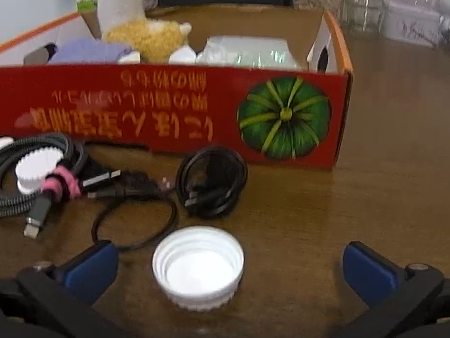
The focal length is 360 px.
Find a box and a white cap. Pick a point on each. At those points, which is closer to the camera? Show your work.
Box: at (157, 107), depth ≈ 23.8 cm
White cap: at (198, 262), depth ≈ 16.2 cm
Comparison: 16.2 < 23.8
Answer: white cap
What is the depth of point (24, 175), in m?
0.216
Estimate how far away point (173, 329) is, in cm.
14.7
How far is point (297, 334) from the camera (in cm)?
14.4
